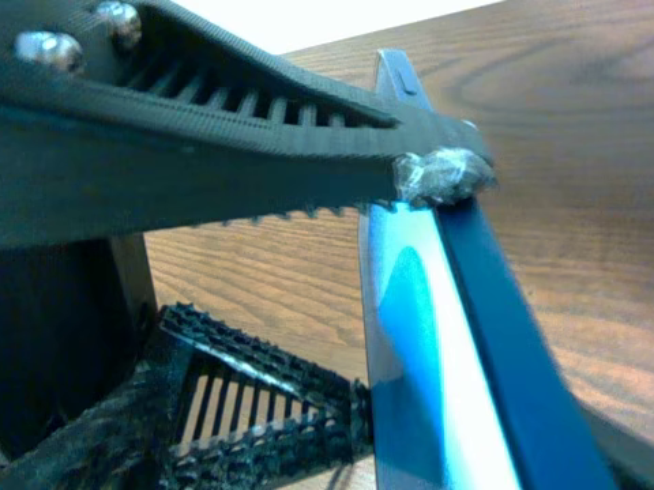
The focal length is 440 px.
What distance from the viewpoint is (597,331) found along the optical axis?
0.930 feet

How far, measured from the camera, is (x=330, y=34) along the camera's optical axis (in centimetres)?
51.9

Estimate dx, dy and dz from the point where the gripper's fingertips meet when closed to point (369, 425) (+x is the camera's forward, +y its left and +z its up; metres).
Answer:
(0.022, -0.016, -0.013)

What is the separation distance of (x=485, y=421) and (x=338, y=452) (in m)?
0.079

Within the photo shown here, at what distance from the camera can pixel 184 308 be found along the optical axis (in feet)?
0.461

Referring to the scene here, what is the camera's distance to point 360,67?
0.484 metres

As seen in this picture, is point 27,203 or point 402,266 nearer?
point 27,203

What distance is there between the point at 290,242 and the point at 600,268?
257mm

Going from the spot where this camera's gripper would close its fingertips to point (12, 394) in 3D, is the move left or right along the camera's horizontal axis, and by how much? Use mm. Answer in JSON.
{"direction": "left", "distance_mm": 49}

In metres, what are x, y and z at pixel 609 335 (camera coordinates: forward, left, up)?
(0.279, -0.173, -0.056)

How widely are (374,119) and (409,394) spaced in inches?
1.82

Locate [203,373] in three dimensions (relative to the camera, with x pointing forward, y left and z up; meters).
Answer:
(0.134, 0.038, -0.040)

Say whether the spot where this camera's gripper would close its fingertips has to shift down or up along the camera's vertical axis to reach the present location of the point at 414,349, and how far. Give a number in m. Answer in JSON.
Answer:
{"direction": "up", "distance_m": 0.018}

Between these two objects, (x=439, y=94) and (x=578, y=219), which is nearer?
(x=578, y=219)

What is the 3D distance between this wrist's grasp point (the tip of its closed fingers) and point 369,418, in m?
0.031

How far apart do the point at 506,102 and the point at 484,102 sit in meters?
0.018

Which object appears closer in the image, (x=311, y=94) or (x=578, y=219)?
(x=311, y=94)

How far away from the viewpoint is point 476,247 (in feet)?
0.185

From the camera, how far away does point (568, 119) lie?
1.148ft

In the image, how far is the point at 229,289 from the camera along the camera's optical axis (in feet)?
1.485

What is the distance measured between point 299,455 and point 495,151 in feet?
1.056

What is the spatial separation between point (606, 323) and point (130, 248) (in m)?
0.286

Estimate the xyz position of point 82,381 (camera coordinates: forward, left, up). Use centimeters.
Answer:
(10.2, 5.8, -3.3)

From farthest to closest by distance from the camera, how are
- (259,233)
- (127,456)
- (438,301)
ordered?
(259,233)
(127,456)
(438,301)

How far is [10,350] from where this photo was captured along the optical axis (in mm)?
71

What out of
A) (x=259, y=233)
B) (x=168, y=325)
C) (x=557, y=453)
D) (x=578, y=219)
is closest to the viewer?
(x=557, y=453)

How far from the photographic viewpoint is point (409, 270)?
7.7 centimetres
